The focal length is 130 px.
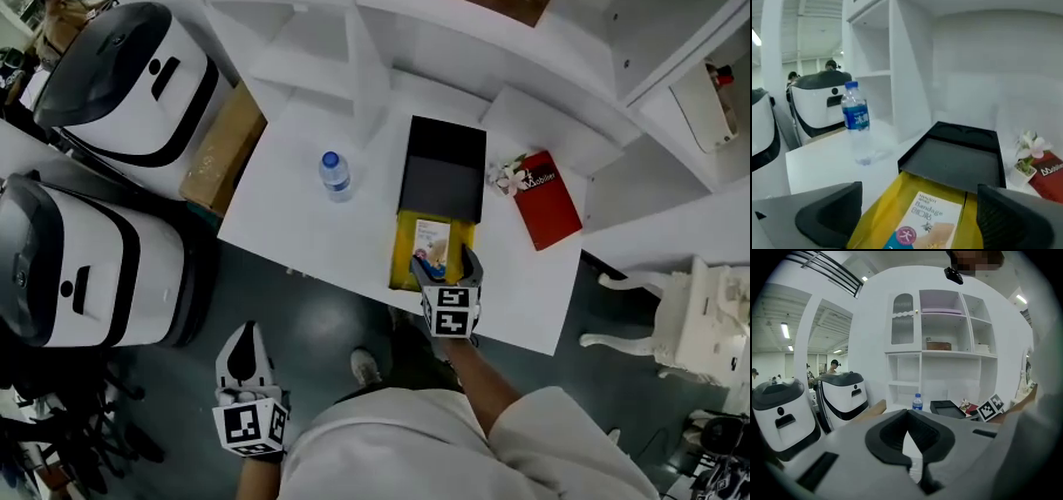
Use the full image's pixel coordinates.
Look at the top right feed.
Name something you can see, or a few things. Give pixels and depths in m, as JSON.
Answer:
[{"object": "package", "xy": [919, 235], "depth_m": 0.161}]

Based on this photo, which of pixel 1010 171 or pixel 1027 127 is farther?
pixel 1027 127

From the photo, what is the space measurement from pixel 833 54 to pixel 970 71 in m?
4.831

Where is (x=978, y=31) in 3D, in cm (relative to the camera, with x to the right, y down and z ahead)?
(27.5, -36.9, 37.3)

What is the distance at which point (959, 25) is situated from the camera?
41.4 cm

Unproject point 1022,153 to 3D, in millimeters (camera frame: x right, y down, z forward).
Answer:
(249, 67, 206)

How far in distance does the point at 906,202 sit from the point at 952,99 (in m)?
0.482

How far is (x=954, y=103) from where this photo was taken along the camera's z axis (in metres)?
0.558

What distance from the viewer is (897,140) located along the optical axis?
1.495 ft

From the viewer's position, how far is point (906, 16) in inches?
12.64

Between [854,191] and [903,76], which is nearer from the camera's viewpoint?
[854,191]

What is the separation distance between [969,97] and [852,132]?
0.473 m

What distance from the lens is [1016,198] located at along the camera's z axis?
1.90 inches

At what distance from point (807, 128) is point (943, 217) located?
3.459 ft

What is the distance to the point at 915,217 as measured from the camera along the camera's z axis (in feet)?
0.627

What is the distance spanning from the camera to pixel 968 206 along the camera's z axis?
0.205m

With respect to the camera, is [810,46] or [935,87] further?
[810,46]

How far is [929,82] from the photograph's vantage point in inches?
19.80
